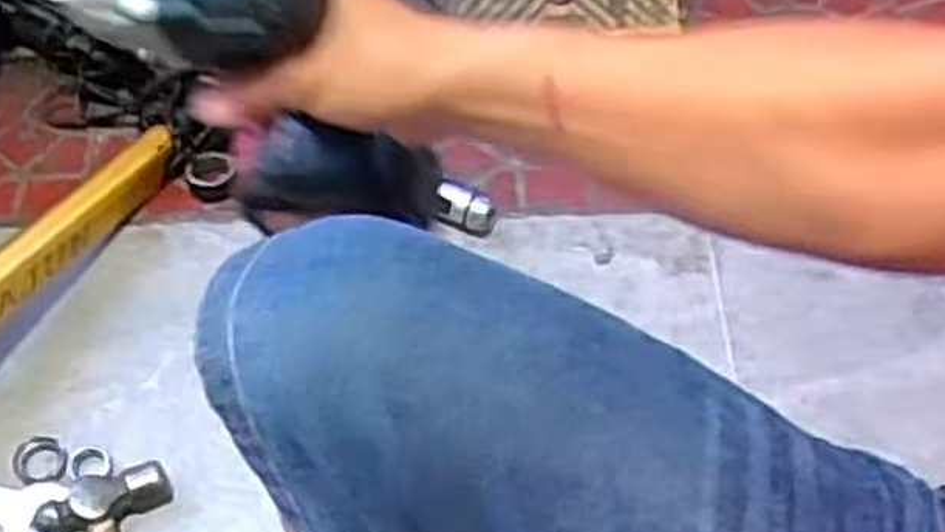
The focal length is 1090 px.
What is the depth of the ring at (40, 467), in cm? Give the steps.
Edges: (11, 460), (68, 460)
Actual size ≈ 4.8 cm
Size in the image = 68 − 11 = 57 px
Distance from the camera = focal length × actual size ÷ size in the image = 1090 × 4.8 ÷ 57 = 91.8 cm
